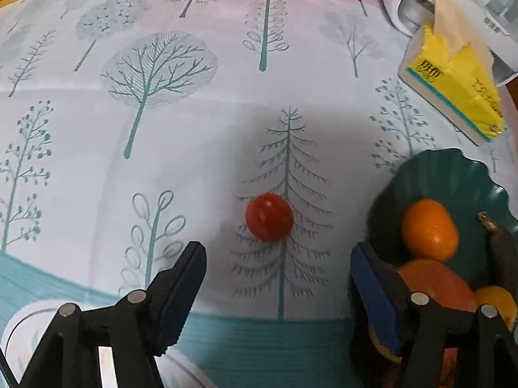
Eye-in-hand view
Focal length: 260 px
camera depth of the green plate: 184 mm
the small red tomato width (real): 27 mm
range the small red tomato seen at [269, 217] to the green plate seen at [444, 169]: 156 mm
